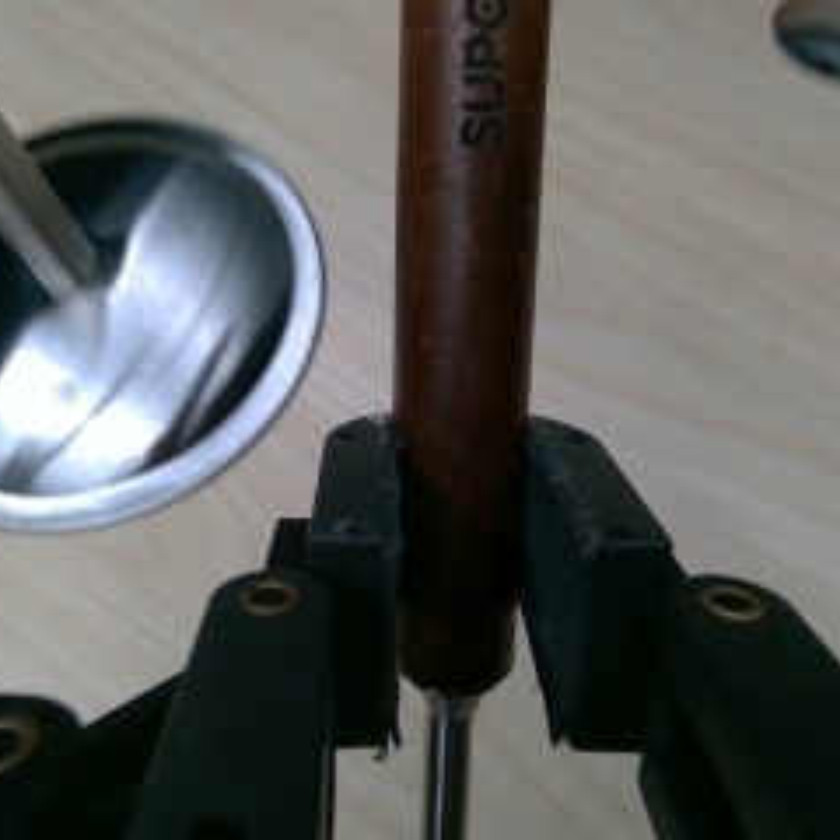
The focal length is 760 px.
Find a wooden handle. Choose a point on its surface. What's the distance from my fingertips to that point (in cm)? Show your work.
Where the fingertips would meet: pixel (440, 464), depth ~ 11.2 cm
Wooden handle: pixel (470, 40), depth ~ 7.4 cm
Forward = object depth - fingertip depth = 7.4 - 11.2 = -3.8 cm
Right of the fingertips ~ 0.0 cm
Down from the fingertips ~ -4.4 cm
Total distance = sqrt(forward**2 + right**2 + down**2) = sqrt((-3.8)**2 + 0.0**2 + (-4.4)**2) = 5.8 cm
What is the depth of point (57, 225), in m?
0.202
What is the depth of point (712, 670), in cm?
5.8
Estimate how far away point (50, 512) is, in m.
0.212
